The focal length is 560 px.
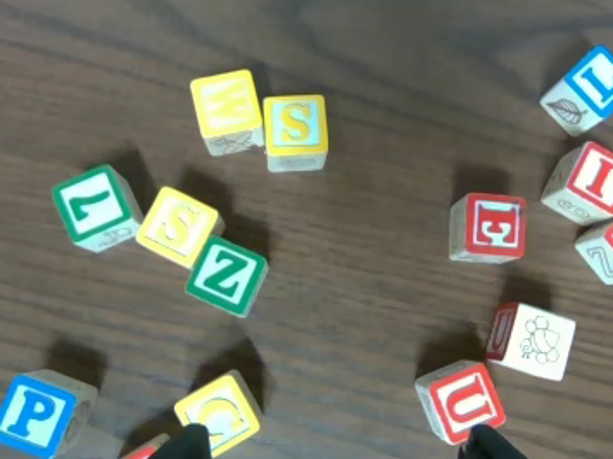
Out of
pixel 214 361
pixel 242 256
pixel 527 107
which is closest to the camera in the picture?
pixel 242 256

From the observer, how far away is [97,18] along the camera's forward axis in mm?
316

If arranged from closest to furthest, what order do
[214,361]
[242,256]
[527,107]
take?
[242,256]
[214,361]
[527,107]

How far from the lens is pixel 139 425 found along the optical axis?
0.913 feet

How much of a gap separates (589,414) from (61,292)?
0.927 ft

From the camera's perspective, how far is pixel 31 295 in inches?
11.35

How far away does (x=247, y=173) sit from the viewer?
30.3 centimetres

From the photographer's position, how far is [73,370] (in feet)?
0.927

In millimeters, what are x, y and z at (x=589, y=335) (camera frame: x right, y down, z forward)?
(153, 57, 293)

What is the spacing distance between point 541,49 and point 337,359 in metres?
0.211

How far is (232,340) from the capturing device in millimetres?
287

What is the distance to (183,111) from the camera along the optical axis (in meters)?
0.308

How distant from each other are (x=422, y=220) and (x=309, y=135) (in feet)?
0.253

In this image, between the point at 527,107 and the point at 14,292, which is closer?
the point at 14,292

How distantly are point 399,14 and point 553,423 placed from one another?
24.0cm

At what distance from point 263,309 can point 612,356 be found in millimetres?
189

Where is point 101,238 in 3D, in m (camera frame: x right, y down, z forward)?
(-0.098, 0.005, 0.273)

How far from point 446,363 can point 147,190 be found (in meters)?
0.181

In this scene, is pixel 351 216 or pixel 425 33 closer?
pixel 351 216

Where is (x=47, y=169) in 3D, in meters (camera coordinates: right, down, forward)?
(-0.135, -0.031, 0.300)

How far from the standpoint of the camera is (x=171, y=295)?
290 mm

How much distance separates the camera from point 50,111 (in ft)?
1.004

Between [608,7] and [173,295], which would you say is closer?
[173,295]
